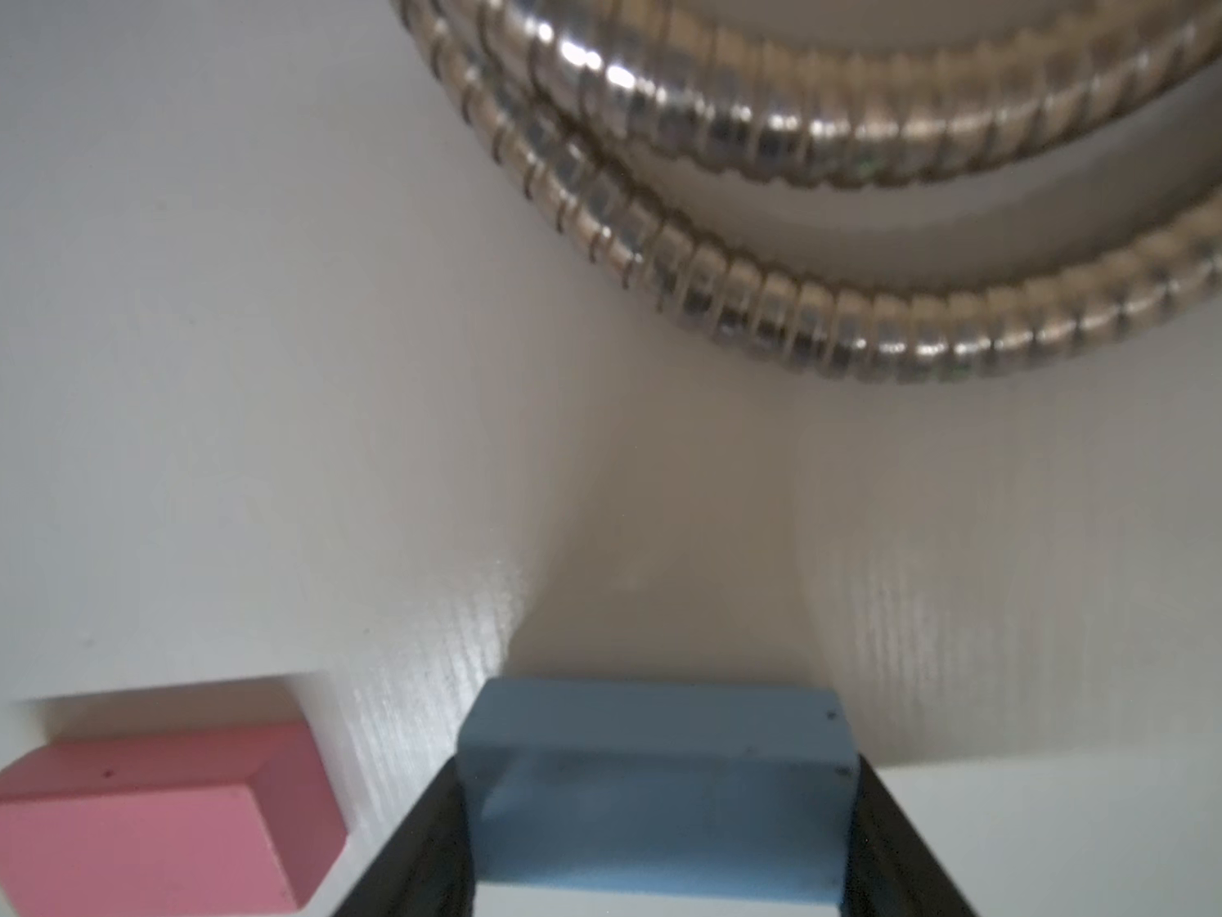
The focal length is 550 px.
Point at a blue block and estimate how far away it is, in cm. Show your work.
Position in the image: (629, 788)
Edges: (459, 775), (854, 798)
Span in pixels = sqrt((854 - 459)**2 + (798 - 775)**2) = 396 px
Real span ~ 5.9 cm
Distance from the camera = focal length * real span / span in pixels = 550 * 5.9 / 396 = 8.2 cm
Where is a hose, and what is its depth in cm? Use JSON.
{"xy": [814, 321], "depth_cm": 6.9}
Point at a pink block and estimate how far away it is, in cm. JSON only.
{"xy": [181, 823], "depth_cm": 9.6}
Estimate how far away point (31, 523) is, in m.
0.095
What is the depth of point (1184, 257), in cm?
6.6
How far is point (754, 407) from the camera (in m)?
0.085
